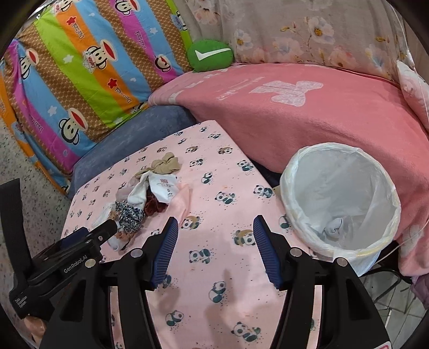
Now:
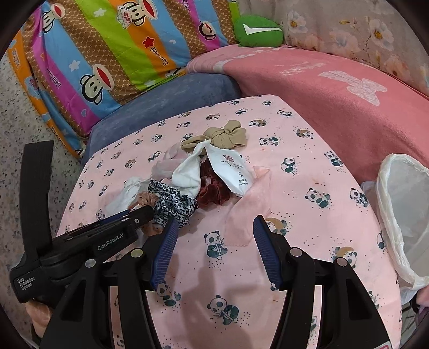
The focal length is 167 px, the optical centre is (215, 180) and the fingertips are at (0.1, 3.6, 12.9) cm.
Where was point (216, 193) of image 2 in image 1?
[155, 204]
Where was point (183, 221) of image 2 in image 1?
[136, 225]
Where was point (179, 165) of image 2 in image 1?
[132, 190]
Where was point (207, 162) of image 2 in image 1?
[149, 186]
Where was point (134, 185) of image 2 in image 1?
[108, 208]
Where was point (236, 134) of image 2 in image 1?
[170, 162]
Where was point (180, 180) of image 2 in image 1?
[132, 199]
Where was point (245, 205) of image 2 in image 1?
[170, 209]
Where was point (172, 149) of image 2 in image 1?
[131, 179]
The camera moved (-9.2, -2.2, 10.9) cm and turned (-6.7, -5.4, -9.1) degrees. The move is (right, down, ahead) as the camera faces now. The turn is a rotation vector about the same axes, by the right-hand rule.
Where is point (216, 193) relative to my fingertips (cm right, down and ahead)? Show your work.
Same point in image 1: (155, 204)
Lens distortion: too large to triangulate
Estimated depth: about 21.4 cm
Right of the camera = (x - centre x) * depth / focal length = (216 - 215) * 21.4 / 167 = 0.1 cm
Down from the camera = (y - centre y) * depth / focal length = (193 - 180) * 21.4 / 167 = 1.7 cm
From the fingertips = (right, down, depth) - fingertips = (0.1, 1.7, 21.4) - (0.1, 3.6, 12.9) = (0.0, -1.9, 8.5) cm
Between the fingers? no
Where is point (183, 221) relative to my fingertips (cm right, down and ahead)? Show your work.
Same point in image 1: (136, 225)
Lens distortion: too large to triangulate
Estimated depth: about 18.7 cm
Right of the camera: about -3.8 cm
Down from the camera: about 4.7 cm
From the fingertips = (right, down, depth) - fingertips = (-3.8, 4.7, 18.7) - (0.1, 3.6, 12.9) = (-3.9, 1.1, 5.8) cm
Between the fingers? no
